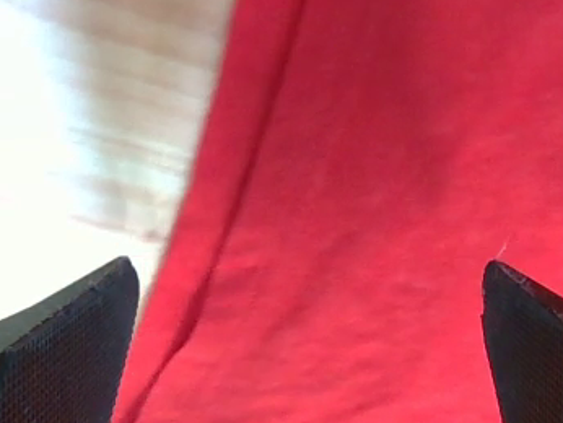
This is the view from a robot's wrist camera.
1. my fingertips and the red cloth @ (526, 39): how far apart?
7.6cm from the fingertips.
